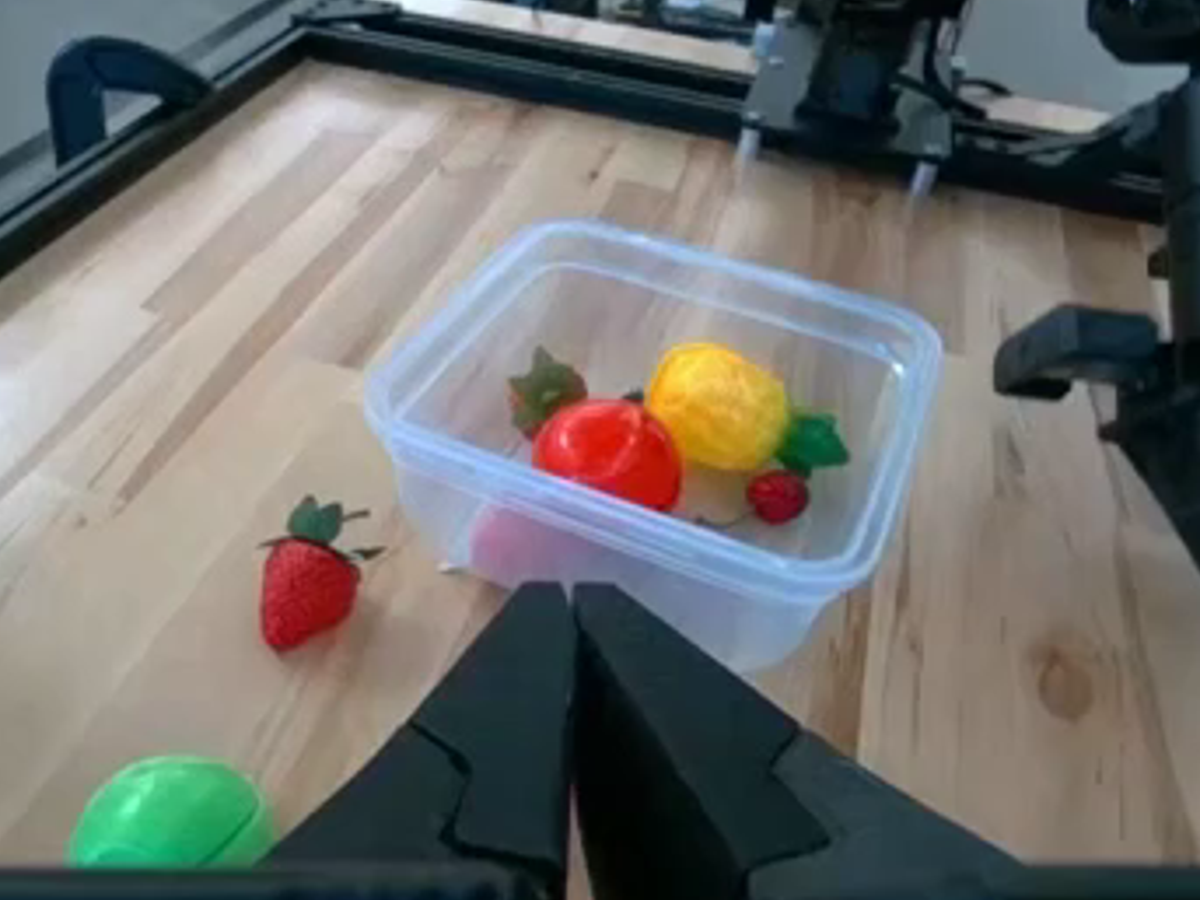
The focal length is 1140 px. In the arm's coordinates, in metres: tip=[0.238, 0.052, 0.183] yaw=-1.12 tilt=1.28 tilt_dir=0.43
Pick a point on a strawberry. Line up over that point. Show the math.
Strawberry: at (309, 590)
Spot straight below the gripper: below the image
Error right in the image ≈ -0.057 m
Error up in the image ≈ 0.188 m
Image right, in the arm's axes = (cos(yaw), sin(yaw)) = (cos(-1.12), sin(-1.12)) = (0.436, -0.900)
Image up, in the arm's axes = (-sin(yaw), cos(yaw)) = (0.900, 0.436)
Move = error right × image right + error up × image up = -0.057 × (0.436, -0.900) + 0.188 × (0.900, 0.436) = (0.144, 0.133) m
Goal = tip + move = (0.238, 0.052) + (0.144, 0.133) = (0.382, 0.185) m
Distance to move = √(0.144² + 0.133²) = 0.196 m
Lined up to begin with (within 0.02 m)? 0.196 ≥ 0.02, so no
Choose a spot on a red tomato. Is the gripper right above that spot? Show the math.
Red tomato: at (603, 446)
Spot straight below the gripper: below the image
Error right in the image ≈ 0.039 m
Error up in the image ≈ 0.237 m
Image right, in the arm's axes = (cos(yaw), sin(yaw)) = (cos(-1.12), sin(-1.12)) = (0.436, -0.900)
Image up, in the arm's axes = (-sin(yaw), cos(yaw)) = (0.900, 0.436)
Move = error right × image right + error up × image up = 0.039 × (0.436, -0.900) + 0.237 × (0.900, 0.436) = (0.230, 0.068) m
Goal = tip + move = (0.238, 0.052) + (0.230, 0.068) = (0.468, 0.120) m
Distance to move = √(0.230² + 0.068²) = 0.240 m
Lined up (within 0.02 m)? 0.240 ≥ 0.02, so no
